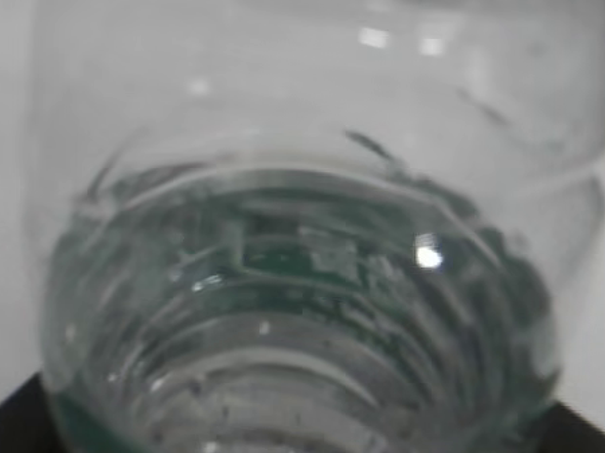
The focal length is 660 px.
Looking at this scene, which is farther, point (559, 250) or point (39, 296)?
point (559, 250)

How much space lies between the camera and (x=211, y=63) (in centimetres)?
37.0

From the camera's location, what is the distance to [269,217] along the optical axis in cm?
24.1

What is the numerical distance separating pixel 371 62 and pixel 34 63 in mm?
195

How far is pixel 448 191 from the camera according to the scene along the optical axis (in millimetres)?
273

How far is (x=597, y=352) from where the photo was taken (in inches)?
8.15

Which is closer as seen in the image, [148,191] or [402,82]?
[148,191]

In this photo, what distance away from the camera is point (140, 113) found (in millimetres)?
310

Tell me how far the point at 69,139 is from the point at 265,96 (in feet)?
0.347

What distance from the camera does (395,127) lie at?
12.68 inches

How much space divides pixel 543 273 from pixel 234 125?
15.0 cm

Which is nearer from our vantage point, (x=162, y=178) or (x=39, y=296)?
(x=39, y=296)

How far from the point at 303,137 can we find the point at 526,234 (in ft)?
0.347

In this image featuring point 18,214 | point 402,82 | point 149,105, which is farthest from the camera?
point 402,82

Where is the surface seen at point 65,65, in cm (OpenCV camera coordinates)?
(-12.9, -8.8, 34.8)

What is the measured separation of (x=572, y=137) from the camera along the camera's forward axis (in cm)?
32.7

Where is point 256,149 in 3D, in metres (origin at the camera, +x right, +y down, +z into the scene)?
(-0.020, -0.034, 0.288)

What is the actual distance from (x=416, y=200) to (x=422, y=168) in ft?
0.098

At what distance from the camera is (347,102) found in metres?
0.341

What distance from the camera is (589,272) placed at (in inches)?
9.38

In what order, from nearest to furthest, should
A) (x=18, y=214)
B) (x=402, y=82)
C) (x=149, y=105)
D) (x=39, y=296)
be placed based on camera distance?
1. (x=39, y=296)
2. (x=18, y=214)
3. (x=149, y=105)
4. (x=402, y=82)

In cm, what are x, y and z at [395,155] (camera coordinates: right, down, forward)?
(4.2, -3.2, 29.7)

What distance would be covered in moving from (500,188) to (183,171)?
13.1cm
